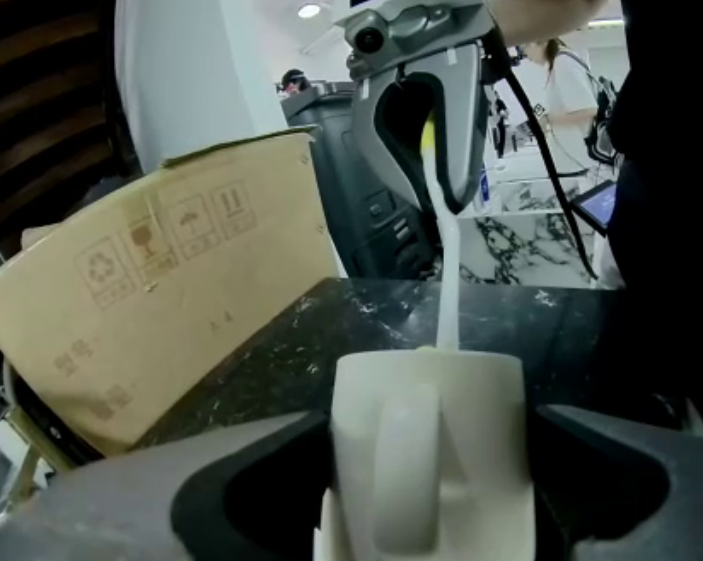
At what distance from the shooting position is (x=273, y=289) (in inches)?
17.15

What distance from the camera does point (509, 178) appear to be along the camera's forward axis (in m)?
0.930

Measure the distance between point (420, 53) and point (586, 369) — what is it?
25.1 centimetres

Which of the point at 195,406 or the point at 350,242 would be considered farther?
the point at 350,242

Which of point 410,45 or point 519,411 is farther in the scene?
point 410,45

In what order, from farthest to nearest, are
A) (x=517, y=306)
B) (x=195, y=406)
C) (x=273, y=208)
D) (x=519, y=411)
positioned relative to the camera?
1. (x=273, y=208)
2. (x=195, y=406)
3. (x=517, y=306)
4. (x=519, y=411)

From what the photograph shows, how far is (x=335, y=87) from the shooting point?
0.785 meters

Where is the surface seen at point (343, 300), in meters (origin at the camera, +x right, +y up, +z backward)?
(-0.012, -0.031, -0.394)

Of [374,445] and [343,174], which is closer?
[374,445]

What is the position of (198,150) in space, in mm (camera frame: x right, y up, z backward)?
(-201, 160, -305)

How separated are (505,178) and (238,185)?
1055 millimetres

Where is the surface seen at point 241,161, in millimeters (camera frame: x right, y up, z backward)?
(-159, 164, -349)

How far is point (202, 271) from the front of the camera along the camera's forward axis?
0.346 m

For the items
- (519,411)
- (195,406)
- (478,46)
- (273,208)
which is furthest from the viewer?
(273,208)

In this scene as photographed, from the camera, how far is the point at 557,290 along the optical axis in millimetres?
216

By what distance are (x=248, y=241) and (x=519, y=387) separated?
38.7 cm

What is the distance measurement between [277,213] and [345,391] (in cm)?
36.2

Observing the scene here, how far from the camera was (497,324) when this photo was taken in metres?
0.220

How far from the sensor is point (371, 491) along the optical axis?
0.077 metres

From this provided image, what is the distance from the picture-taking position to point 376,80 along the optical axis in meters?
0.152

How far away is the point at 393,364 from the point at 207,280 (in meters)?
0.339

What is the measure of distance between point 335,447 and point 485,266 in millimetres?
744

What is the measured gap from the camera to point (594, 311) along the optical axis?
0.558 feet
